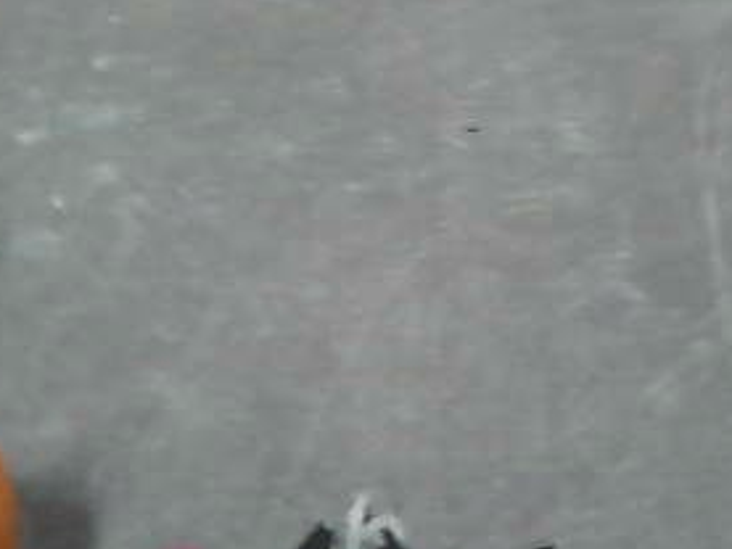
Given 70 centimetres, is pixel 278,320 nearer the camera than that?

yes

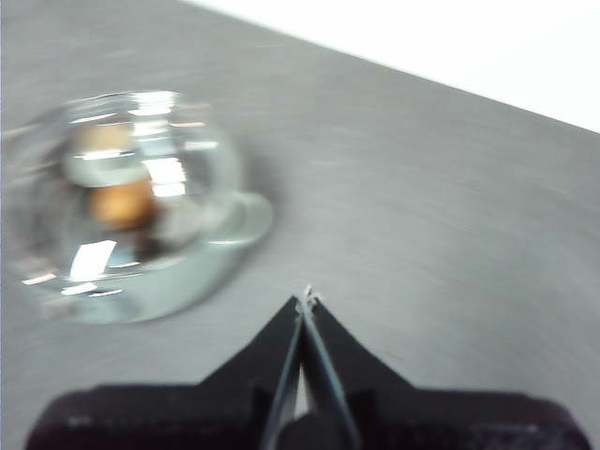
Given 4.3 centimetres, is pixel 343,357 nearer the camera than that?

no

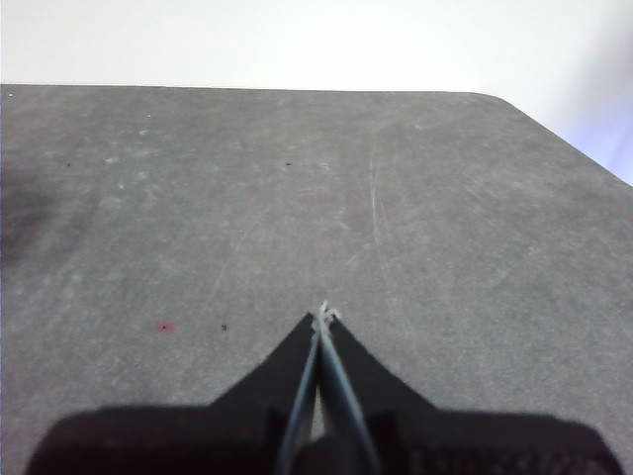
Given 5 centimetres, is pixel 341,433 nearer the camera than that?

no

